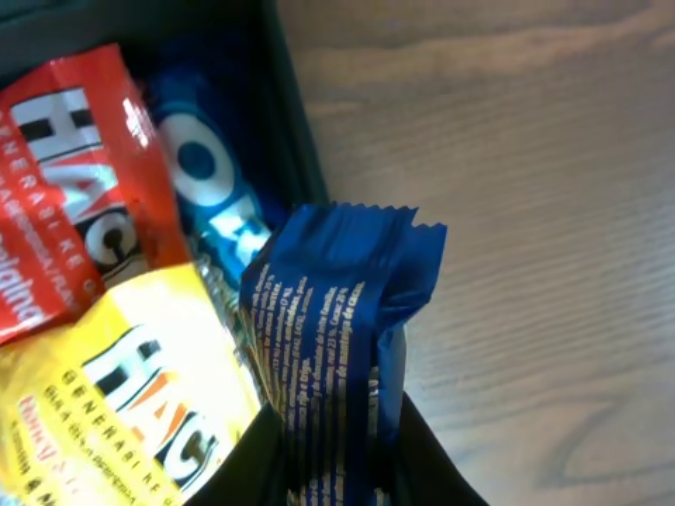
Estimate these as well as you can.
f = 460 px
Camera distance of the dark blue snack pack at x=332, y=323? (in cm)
The depth is 6.8 cm.
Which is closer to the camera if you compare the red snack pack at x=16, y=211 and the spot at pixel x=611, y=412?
The red snack pack at x=16, y=211 is the nearer one.
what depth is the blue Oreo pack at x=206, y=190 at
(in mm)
142 mm, roughly.
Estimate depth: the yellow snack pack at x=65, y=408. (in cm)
12.3 cm or so.
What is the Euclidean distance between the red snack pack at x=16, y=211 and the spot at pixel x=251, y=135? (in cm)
Close to 7.1 cm.
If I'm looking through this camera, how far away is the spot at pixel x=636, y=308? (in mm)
Around 237 mm.
